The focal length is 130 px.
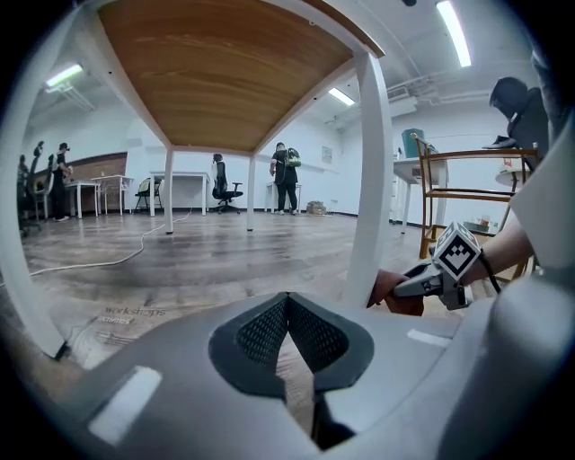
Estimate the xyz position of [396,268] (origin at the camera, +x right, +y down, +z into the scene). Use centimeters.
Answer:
(54.6, 20.2, 55.0)

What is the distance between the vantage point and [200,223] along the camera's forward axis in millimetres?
1416

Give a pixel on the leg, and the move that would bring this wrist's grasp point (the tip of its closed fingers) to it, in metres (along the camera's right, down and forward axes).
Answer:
(368, 179), offset (0.155, -0.150, 0.127)

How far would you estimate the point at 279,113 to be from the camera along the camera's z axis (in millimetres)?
551

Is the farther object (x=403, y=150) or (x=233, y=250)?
(x=403, y=150)

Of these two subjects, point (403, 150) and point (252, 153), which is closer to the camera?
point (252, 153)

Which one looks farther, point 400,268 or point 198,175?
point 198,175

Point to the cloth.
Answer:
(408, 306)

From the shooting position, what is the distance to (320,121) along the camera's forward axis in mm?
3598

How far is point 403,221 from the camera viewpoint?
5.041ft

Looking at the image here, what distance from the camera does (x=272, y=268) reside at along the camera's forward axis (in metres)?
0.542

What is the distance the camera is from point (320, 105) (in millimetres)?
2949

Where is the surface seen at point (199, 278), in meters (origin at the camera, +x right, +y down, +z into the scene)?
(-0.299, 0.177, 0.405)

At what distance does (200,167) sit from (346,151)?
14.236ft

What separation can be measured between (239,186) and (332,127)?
12.188ft

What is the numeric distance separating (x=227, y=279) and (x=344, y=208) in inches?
177.34

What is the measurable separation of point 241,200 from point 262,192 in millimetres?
589

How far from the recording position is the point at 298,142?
11.318 feet

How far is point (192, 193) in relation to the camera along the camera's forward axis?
2.633 metres
